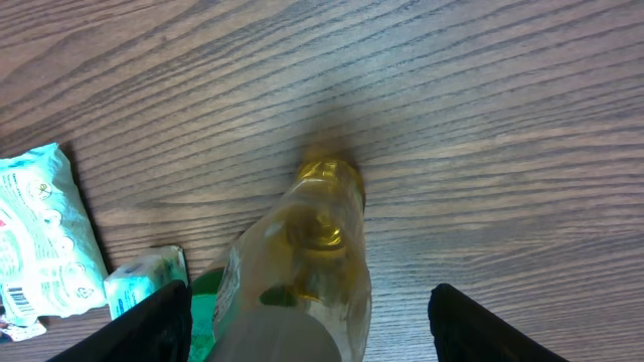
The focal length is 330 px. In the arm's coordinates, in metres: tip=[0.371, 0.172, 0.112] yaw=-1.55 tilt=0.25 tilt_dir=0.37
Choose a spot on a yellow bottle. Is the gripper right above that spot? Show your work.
Yellow bottle: at (296, 267)
Spot straight below the gripper: (336, 198)
Error right in the picture ≈ -0.005 m
Error up in the picture ≈ 0.014 m (measured in the arm's xy plane; from this camera angle, the point appears below the landing spot)
Picture right, in the arm's axes = (cos(yaw), sin(yaw)) = (cos(-1.55), sin(-1.55)) = (0.021, -1.000)
Picture up, in the arm's axes = (-sin(yaw), cos(yaw)) = (1.000, 0.021)
Move = error right × picture right + error up × picture up = -0.005 × (0.021, -1.000) + 0.014 × (1.000, 0.021) = (0.014, 0.005) m
New position = tip + move = (0.371, 0.172) + (0.014, 0.005) = (0.385, 0.177) m
Distance to move = √(0.014² + 0.005²) = 0.015 m
Lined up (within 0.02 m)? 0.015 < 0.02, so yes
